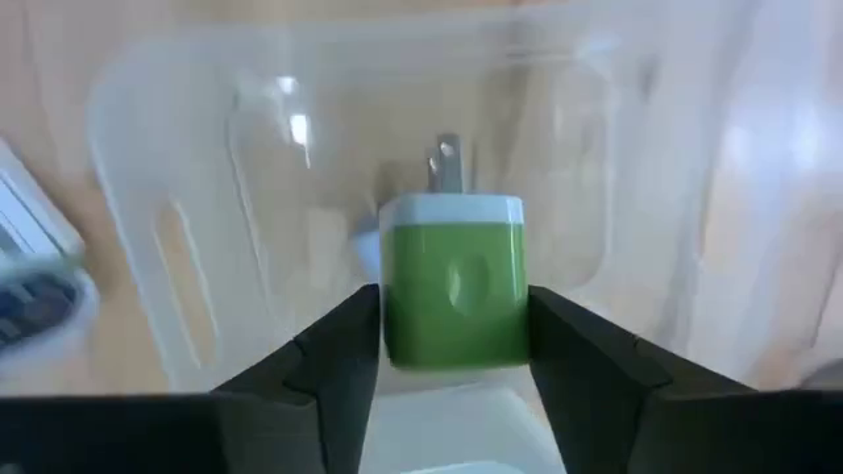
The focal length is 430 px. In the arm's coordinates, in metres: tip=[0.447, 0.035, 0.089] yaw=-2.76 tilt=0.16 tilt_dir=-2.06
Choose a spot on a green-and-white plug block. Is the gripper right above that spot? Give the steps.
Green-and-white plug block: at (453, 279)
Spot straight below the gripper: (461, 309)
Error right in the image ≈ -0.004 m
Error up in the image ≈ 0.011 m
Image right, in the arm's axes = (cos(yaw), sin(yaw)) = (cos(-2.76), sin(-2.76)) = (-0.928, -0.372)
Image up, in the arm's axes = (-sin(yaw), cos(yaw)) = (0.372, -0.928)
Move = error right × image right + error up × image up = -0.004 × (-0.928, -0.372) + 0.011 × (0.372, -0.928) = (0.008, -0.009) m
Goal = tip + move = (0.447, 0.035) + (0.008, -0.009) = (0.455, 0.026) m
Length of the move = √(0.008² + (-0.009)²) = 0.012 m
Lined up (within 0.02 m)? 0.012 < 0.02, so yes
